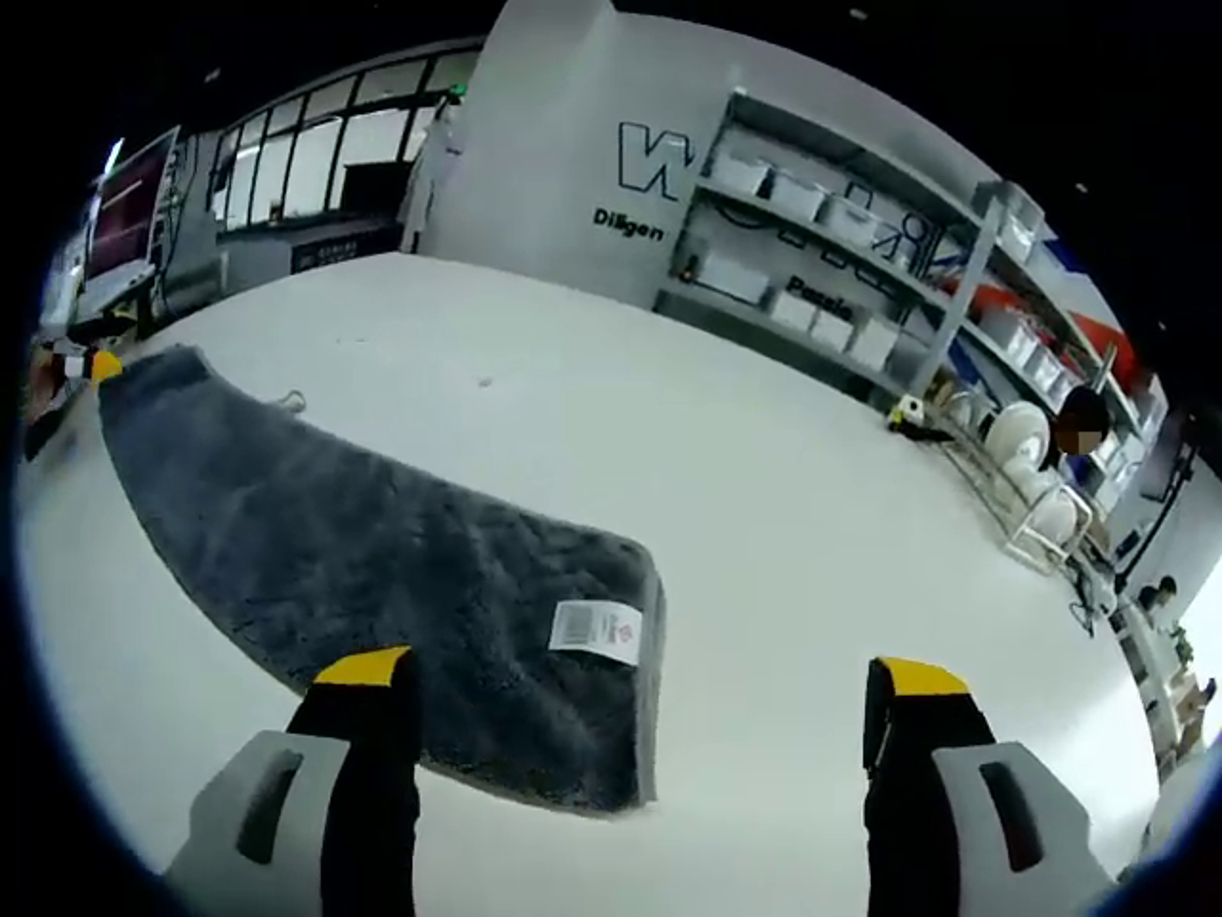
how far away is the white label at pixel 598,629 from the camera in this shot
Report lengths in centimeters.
19.3cm
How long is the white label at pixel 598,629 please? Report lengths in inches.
1.8in
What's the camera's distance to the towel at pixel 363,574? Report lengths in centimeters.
18.3cm
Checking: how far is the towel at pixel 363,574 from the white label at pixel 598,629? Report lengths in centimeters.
13.3cm
